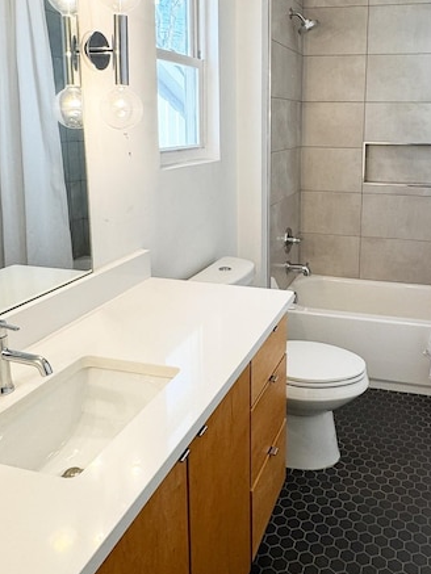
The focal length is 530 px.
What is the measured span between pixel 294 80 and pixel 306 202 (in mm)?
797

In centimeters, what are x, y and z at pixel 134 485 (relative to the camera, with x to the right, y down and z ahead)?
(-12, 31, 93)

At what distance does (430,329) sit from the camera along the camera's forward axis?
8.60 feet

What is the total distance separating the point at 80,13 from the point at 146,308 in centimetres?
86

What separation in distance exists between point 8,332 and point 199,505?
0.58 meters

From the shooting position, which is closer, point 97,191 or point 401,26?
point 97,191

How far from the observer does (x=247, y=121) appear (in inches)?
98.9

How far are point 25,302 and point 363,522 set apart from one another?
4.51ft

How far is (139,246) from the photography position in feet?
6.14

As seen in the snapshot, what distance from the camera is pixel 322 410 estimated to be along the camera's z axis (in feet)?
7.01

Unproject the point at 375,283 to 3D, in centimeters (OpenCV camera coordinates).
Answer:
(102, -3, 331)

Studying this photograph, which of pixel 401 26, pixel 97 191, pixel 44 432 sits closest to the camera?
pixel 44 432

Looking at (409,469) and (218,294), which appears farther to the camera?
(409,469)

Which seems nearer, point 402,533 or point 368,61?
point 402,533

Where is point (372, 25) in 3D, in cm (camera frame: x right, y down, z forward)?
(94, -158, 293)

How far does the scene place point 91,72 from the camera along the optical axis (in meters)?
1.50

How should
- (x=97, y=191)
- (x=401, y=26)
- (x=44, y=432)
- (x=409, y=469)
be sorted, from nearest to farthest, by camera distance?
(x=44, y=432) → (x=97, y=191) → (x=409, y=469) → (x=401, y=26)

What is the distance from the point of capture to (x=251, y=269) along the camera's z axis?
2376mm

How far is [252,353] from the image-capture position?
1.41 metres

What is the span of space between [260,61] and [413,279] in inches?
66.6

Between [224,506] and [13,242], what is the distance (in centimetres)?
82

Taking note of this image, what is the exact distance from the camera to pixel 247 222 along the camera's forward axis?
2658 millimetres

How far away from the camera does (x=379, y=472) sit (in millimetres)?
2192
